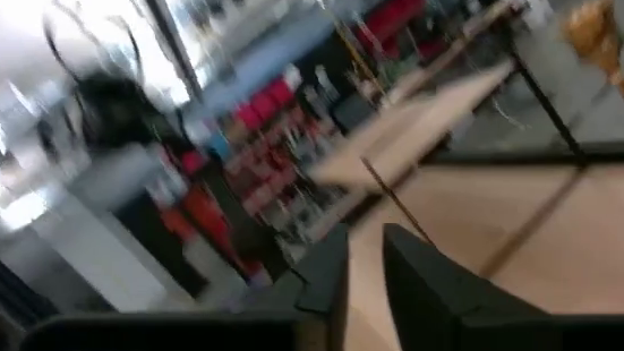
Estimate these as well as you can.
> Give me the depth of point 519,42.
4.20 m
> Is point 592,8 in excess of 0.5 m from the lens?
no
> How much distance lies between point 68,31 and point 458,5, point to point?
4.22 m
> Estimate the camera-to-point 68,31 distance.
2.92 m
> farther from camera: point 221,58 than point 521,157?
yes
